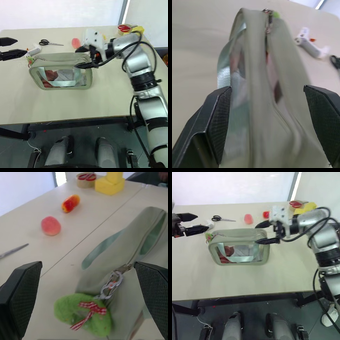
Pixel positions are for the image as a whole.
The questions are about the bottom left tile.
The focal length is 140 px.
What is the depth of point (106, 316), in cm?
15.6
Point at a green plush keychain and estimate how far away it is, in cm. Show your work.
Pixel: (84, 313)
Edges: (54, 304), (111, 320)
Span in the image = √((111 − 54)² + (320 − 304)²) = 59 px
Real span ≈ 7.1 cm
Distance from the camera = focal length × real span / span in the image = 140 × 7.1 / 59 = 16.8 cm
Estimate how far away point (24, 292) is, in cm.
7.0
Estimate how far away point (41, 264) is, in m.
0.102
